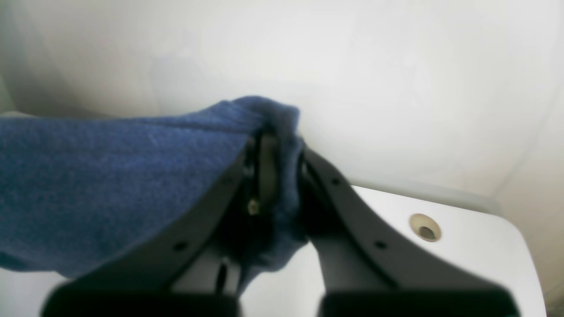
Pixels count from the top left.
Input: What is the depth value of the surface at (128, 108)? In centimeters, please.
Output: Along the camera's viewing axis, the surface at (128, 108) is 55.0 cm out.
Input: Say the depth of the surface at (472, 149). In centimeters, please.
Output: In this image, the depth of the surface at (472, 149) is roughly 49.7 cm.
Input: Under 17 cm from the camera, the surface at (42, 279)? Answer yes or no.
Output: no
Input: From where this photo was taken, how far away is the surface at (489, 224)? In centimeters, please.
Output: The camera is separated from the surface at (489, 224) by 53.0 cm.
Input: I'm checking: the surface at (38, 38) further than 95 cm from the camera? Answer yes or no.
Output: no
